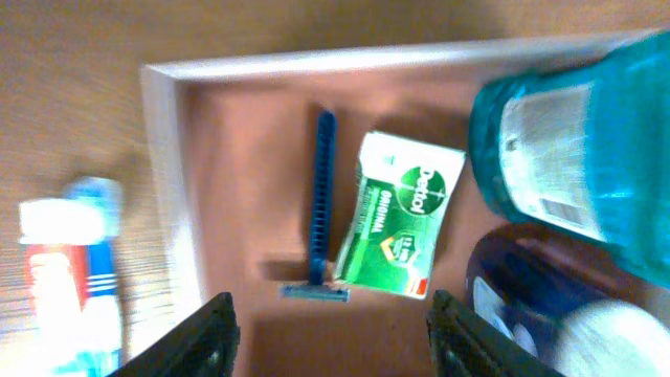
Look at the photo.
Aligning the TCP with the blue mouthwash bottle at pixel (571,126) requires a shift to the right.
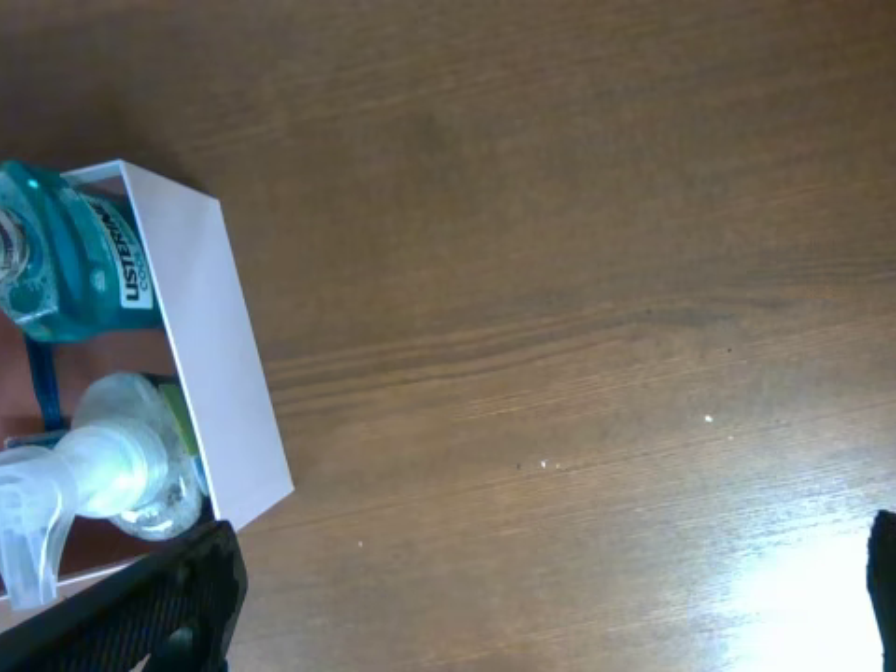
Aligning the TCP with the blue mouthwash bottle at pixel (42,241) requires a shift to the left.
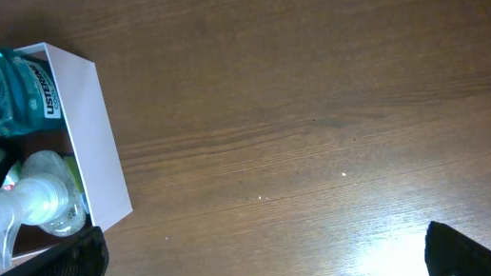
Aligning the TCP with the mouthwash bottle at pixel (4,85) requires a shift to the left.
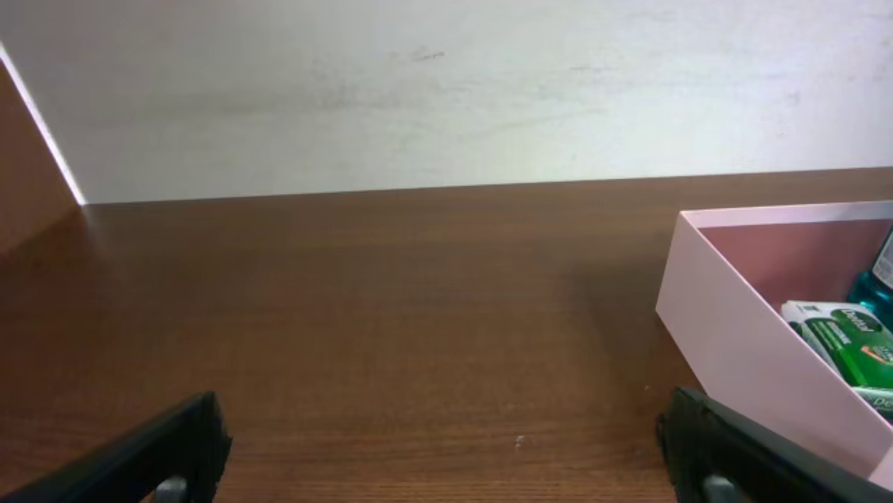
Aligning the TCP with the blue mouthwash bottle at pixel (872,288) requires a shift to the right.
